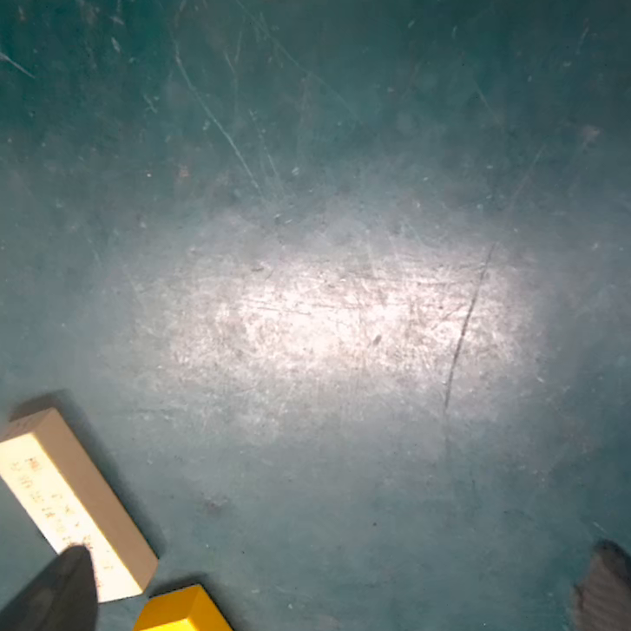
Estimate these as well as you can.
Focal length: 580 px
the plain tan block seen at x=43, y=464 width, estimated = 30 millimeters
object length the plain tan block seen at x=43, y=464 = 80 millimeters
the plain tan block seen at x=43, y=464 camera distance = 210 millimeters
